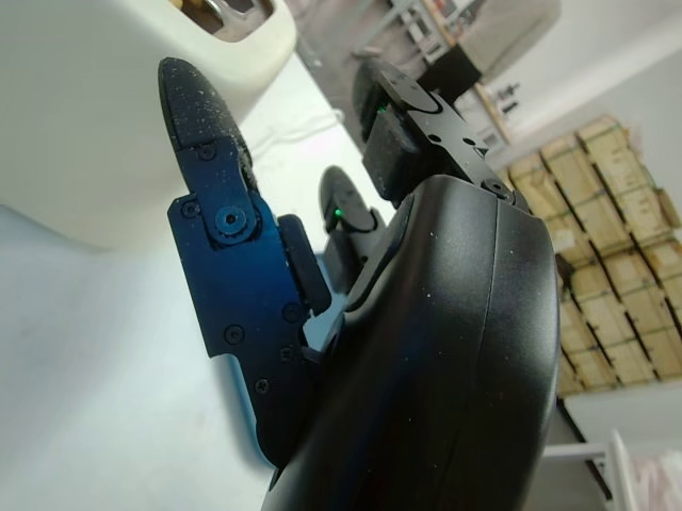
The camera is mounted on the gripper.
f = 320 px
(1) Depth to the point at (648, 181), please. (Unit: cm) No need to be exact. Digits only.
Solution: 217
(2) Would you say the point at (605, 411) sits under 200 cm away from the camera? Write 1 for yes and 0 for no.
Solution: 0
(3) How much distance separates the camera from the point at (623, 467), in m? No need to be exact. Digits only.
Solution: 1.07
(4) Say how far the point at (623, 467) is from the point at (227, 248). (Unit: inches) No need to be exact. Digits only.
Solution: 64
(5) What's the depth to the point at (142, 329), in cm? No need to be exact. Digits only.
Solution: 22
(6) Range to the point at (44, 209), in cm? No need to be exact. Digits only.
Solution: 18
